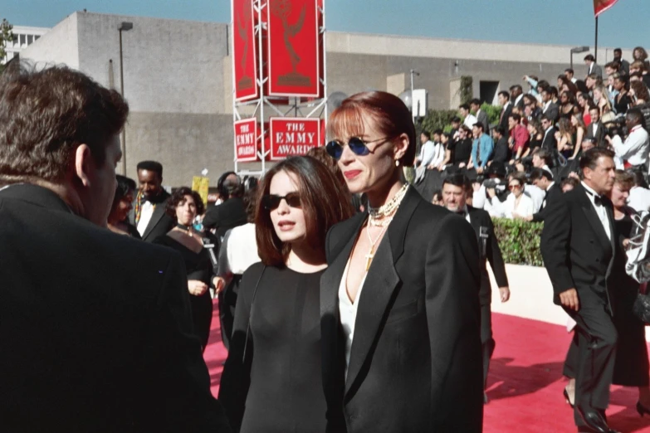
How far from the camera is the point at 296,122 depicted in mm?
22156

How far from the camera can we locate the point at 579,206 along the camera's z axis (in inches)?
257

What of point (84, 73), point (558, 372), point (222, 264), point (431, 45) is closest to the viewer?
point (84, 73)

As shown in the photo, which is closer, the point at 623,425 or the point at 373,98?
the point at 373,98

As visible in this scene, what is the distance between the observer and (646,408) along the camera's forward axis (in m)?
6.79

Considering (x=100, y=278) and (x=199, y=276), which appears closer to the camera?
(x=100, y=278)

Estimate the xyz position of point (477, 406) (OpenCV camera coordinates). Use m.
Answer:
(0.54, 0.67, 2.95)

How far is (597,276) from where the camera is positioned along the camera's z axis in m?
6.43

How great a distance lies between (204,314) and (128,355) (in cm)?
515

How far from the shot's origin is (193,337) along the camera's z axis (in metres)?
1.50

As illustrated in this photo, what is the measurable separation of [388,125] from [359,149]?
0.52 feet

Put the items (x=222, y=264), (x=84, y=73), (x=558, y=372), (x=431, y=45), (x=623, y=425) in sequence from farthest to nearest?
(x=431, y=45), (x=558, y=372), (x=623, y=425), (x=222, y=264), (x=84, y=73)

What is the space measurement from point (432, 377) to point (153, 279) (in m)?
1.69

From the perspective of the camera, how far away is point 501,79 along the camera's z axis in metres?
44.5

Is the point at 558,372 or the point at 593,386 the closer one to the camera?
the point at 593,386

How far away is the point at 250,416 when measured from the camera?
11.3 ft

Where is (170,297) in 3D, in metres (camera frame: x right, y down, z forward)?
(-0.27, 0.14, 1.46)

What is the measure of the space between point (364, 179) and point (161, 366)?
2031 millimetres

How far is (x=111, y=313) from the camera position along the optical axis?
4.65ft

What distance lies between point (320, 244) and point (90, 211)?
86.7 inches

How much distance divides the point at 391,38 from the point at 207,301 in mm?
39295

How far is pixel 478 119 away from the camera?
22.6m

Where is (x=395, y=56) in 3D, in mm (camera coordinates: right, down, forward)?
(3544, -8026, 41938)
